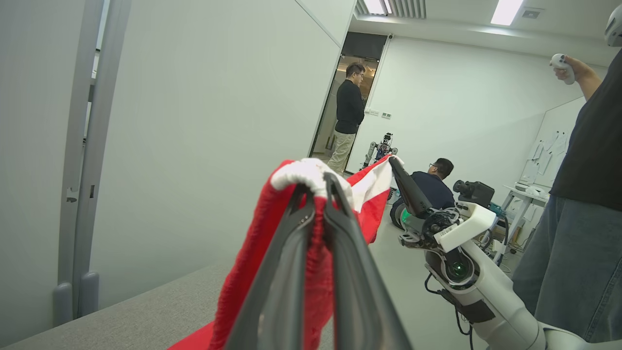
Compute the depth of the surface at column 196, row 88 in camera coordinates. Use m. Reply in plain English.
Measured from the camera, the surface at column 196, row 88 is 0.684 metres away.
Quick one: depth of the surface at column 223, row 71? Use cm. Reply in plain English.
From the lens, the surface at column 223, row 71 is about 74.1 centimetres away.
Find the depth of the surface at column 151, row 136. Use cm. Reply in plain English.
The distance between the lens and the surface at column 151, row 136 is 62.9 centimetres.
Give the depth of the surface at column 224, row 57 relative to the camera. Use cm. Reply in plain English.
From the lens, the surface at column 224, row 57 is about 72.4 centimetres away.
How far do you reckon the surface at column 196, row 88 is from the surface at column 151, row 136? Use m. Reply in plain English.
The distance from the surface at column 196, row 88 to the surface at column 151, row 136 is 0.184 metres.
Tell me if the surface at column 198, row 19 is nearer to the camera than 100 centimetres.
Yes.
